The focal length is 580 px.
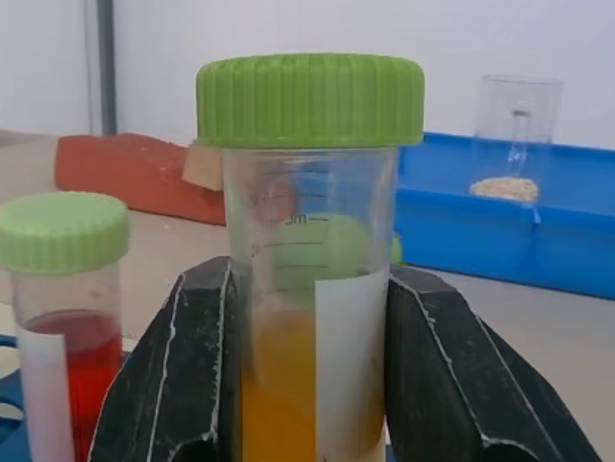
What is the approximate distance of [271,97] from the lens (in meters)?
0.07

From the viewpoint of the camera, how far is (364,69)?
0.235ft

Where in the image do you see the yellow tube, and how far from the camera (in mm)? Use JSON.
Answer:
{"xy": [311, 349], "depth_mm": 81}

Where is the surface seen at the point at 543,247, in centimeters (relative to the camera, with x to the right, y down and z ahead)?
(14.5, 1.0, 36.9)

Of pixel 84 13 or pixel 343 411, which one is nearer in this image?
pixel 343 411

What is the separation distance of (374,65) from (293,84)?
0.01 metres

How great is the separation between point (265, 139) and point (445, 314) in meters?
0.03

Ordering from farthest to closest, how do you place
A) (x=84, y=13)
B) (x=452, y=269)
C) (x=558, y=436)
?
(x=84, y=13)
(x=452, y=269)
(x=558, y=436)

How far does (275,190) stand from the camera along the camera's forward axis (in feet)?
0.26

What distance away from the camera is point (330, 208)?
78mm

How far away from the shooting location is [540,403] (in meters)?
0.06

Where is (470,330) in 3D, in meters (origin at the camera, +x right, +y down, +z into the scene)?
(0.020, 0.012, 0.073)

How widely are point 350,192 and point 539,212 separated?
313 mm

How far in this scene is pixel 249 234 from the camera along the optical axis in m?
0.08

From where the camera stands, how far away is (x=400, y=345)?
82mm

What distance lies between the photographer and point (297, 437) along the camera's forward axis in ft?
0.28

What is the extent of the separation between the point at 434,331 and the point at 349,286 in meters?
0.01

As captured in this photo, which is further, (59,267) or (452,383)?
(59,267)
